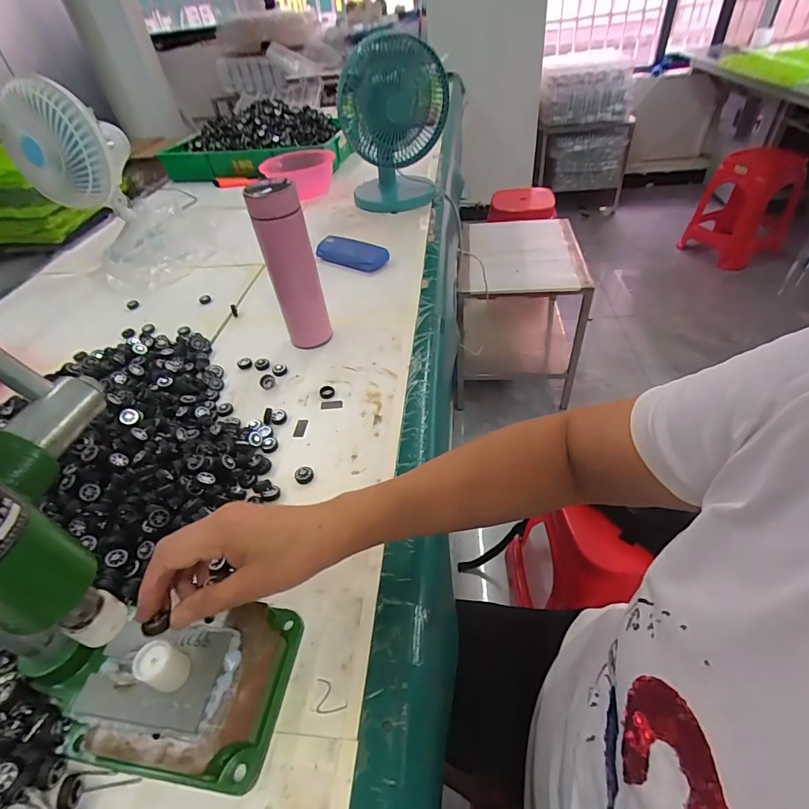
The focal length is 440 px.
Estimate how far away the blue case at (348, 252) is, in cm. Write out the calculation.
Endpoints: (318, 244), (387, 263)
True size ≈ 13.6 cm
Size in the image = sqrt((387 - 318)^2 + (263 - 244)^2) = 72 px
Depth = focal length * true size / size in the image = 440 * 13.6 / 72 = 83.1 cm
